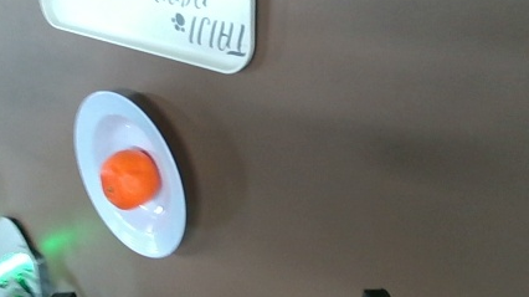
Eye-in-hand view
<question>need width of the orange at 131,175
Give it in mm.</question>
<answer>about 71 millimeters</answer>
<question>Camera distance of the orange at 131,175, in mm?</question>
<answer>about 566 millimeters</answer>
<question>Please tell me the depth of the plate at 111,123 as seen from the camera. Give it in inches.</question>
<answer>about 23.8 inches</answer>
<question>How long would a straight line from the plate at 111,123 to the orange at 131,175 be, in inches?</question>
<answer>about 3.2 inches</answer>
